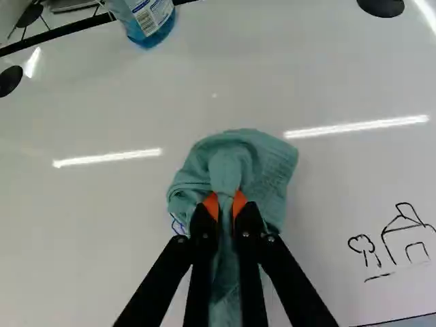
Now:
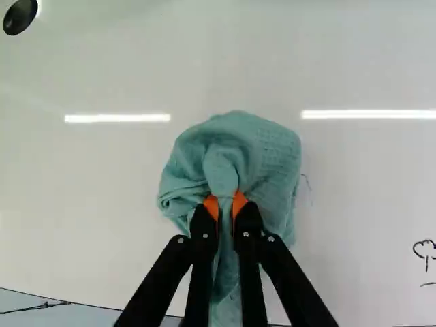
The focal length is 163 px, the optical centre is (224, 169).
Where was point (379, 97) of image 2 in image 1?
[297, 119]
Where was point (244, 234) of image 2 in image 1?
moved
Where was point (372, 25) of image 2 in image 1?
[286, 64]
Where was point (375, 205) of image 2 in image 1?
[306, 208]
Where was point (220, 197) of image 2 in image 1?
moved
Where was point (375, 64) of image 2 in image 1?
[291, 94]
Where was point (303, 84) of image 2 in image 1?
[236, 115]
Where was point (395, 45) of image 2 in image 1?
[306, 76]
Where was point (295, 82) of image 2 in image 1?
[229, 114]
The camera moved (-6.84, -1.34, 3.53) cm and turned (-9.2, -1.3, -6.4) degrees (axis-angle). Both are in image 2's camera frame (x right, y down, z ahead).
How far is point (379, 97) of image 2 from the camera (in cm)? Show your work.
Match in image 1: (297, 119)
Lens distortion: too large to triangulate
Estimated depth ≈ 20.5 cm
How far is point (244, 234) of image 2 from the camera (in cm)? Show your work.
Match in image 1: it moved, so can't triangulate
Estimated depth ≈ 11.6 cm
